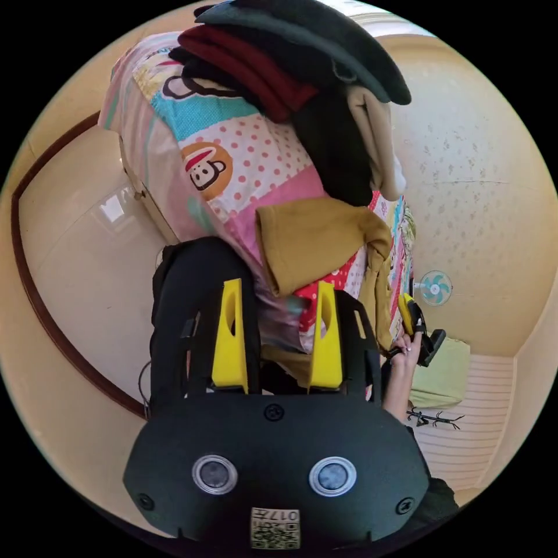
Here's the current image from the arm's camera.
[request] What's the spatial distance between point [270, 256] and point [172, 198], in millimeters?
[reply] 213 millimeters
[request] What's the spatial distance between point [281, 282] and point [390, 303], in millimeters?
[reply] 819 millimeters
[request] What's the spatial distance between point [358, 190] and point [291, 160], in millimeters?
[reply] 166 millimeters
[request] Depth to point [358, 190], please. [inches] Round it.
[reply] 11 inches
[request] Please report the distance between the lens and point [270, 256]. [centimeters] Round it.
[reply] 19 centimeters
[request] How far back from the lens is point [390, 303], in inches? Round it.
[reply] 30 inches
